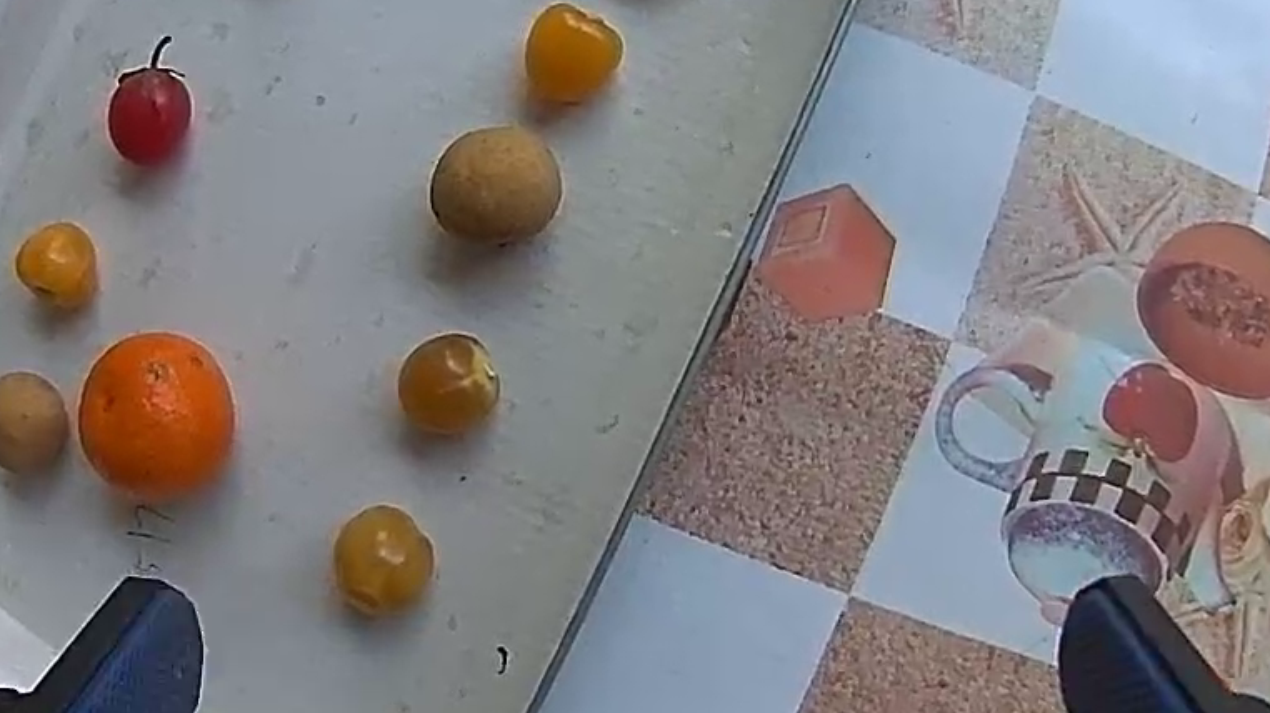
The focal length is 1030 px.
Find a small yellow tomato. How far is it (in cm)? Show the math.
Pixel: (387, 560)
Edges: (357, 512), (406, 608)
Size in the image = √((406 - 357)² + (608 - 512)²) = 108 px
True size ≈ 2.4 cm
Depth = focal length × true size / size in the image = 1030 × 2.4 / 108 = 22.9 cm
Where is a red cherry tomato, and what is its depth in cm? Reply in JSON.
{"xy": [147, 117], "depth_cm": 22.8}
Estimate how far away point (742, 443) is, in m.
0.232
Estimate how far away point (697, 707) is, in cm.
22.8
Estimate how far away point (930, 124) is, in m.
0.233
